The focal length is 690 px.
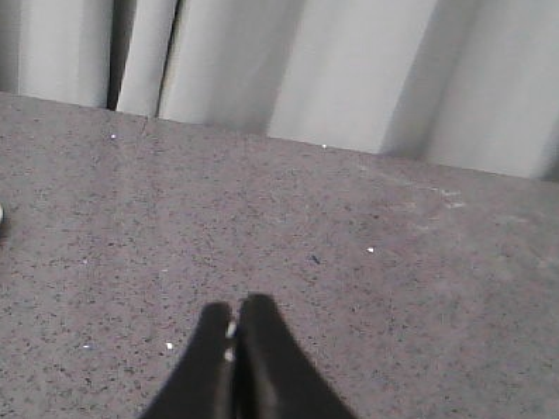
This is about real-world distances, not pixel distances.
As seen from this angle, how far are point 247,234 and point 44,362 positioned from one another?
20.2 centimetres

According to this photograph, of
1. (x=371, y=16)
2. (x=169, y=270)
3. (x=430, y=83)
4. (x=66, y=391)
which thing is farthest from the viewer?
(x=430, y=83)

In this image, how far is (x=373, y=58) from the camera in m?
0.676

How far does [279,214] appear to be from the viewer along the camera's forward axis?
60.3 centimetres

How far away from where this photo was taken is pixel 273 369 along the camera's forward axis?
0.294 feet

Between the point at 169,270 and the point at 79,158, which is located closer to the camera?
the point at 169,270

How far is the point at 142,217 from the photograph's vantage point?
22.08 inches

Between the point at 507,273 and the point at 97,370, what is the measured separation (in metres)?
0.349

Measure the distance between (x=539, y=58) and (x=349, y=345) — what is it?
0.370m

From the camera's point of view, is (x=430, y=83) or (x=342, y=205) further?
(x=430, y=83)

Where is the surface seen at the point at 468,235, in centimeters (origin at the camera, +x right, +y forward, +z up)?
(16.7, 63.5, -2.2)

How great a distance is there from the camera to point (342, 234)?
23.58 inches

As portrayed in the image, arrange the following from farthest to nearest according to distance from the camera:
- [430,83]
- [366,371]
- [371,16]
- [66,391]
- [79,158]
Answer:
[430,83] → [371,16] → [79,158] → [366,371] → [66,391]

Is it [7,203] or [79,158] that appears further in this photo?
[79,158]

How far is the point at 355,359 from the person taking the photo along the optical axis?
1.586 feet

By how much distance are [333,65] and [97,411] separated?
421 mm

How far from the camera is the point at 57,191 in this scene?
22.25 inches

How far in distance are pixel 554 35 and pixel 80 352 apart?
1.701ft

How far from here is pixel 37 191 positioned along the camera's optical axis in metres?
0.560

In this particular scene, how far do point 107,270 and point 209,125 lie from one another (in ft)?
0.841

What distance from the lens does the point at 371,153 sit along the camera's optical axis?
0.724 m

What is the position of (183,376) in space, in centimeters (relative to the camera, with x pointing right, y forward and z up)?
(-1.2, 8.8, -2.1)

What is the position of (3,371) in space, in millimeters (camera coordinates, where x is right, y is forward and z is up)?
(-165, 413, -97)
